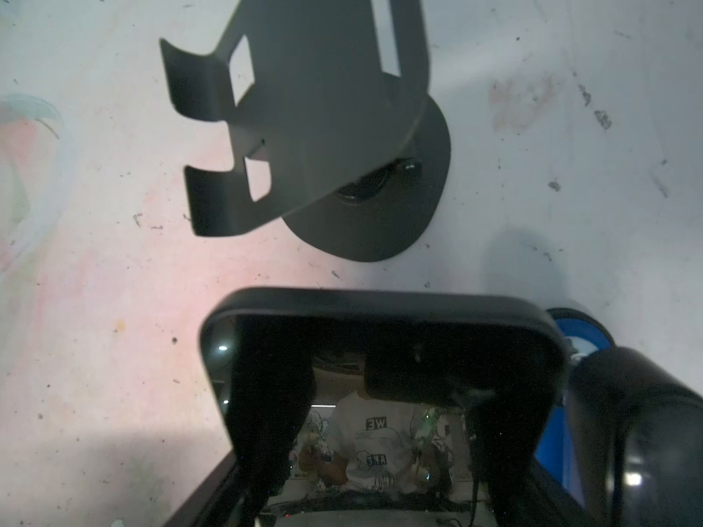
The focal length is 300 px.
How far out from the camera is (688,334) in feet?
0.379

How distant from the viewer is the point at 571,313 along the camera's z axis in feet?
0.395

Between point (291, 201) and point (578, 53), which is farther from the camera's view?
point (578, 53)

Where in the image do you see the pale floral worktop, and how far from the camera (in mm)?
(79, 365), 173 mm

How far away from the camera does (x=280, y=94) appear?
0.079 meters

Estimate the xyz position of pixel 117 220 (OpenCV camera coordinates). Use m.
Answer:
(-0.125, -0.021, 0.170)

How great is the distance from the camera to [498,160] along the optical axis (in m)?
0.132

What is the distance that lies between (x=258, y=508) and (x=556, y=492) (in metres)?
0.071

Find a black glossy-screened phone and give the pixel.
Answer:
(381, 328)

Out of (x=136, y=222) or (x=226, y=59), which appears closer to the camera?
(x=226, y=59)

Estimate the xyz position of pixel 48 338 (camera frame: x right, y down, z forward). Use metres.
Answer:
(-0.169, 0.040, 0.177)

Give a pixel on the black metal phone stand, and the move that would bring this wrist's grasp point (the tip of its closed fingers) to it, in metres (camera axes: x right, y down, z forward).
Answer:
(316, 114), offset (-0.013, -0.085, -0.023)

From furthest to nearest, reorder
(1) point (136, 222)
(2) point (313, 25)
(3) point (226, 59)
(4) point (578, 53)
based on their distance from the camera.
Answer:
(1) point (136, 222) > (4) point (578, 53) > (3) point (226, 59) > (2) point (313, 25)

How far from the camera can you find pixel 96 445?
0.170 meters

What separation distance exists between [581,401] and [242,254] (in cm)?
15.0

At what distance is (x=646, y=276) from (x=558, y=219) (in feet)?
0.141

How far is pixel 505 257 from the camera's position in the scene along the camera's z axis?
131mm

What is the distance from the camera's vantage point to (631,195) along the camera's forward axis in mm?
121

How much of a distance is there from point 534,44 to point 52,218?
0.259m

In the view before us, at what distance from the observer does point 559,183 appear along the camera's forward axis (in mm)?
127
